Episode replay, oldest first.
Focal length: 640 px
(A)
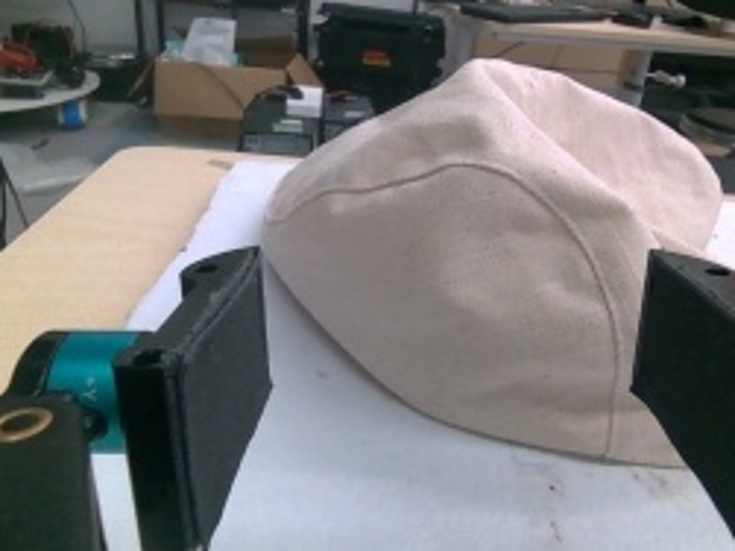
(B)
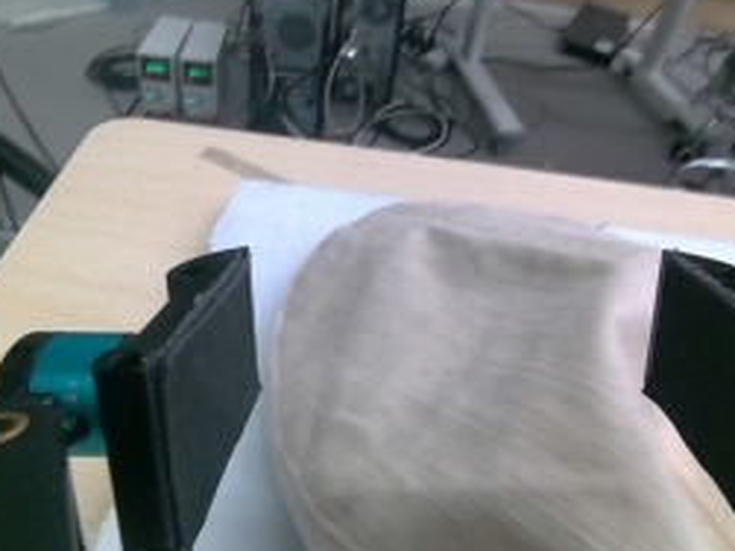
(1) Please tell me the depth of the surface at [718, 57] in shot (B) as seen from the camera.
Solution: 219.4 centimetres
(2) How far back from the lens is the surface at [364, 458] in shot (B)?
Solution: 14.6 centimetres
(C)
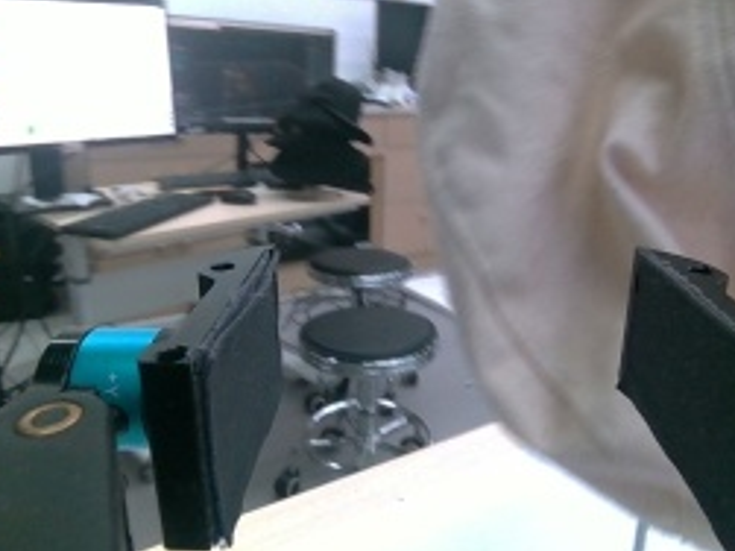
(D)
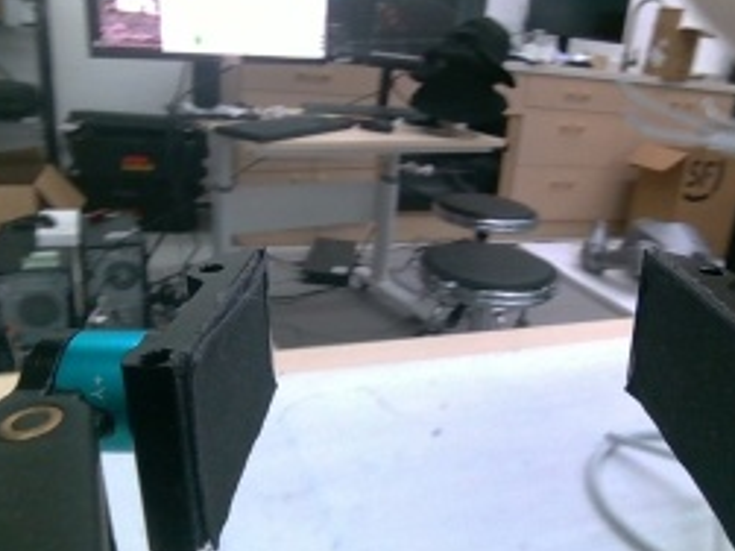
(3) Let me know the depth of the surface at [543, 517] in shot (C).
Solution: 51.0 centimetres
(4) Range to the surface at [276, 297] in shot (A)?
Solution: 27.1 centimetres
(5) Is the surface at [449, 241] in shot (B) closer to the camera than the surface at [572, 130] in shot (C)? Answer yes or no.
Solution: No
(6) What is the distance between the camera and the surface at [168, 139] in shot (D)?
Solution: 263.2 centimetres
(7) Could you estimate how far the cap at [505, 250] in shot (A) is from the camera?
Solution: 17.0 centimetres
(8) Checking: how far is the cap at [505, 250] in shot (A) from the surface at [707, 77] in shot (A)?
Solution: 286.6 centimetres
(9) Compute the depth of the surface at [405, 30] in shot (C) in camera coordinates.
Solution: 339.7 centimetres
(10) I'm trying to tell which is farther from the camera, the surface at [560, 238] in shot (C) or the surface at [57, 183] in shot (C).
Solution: The surface at [57, 183] in shot (C)
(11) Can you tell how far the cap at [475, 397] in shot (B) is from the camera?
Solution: 14.4 centimetres
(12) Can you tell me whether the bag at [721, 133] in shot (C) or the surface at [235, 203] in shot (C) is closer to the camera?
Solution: The bag at [721, 133] in shot (C)
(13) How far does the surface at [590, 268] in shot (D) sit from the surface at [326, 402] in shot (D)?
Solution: 237.1 centimetres
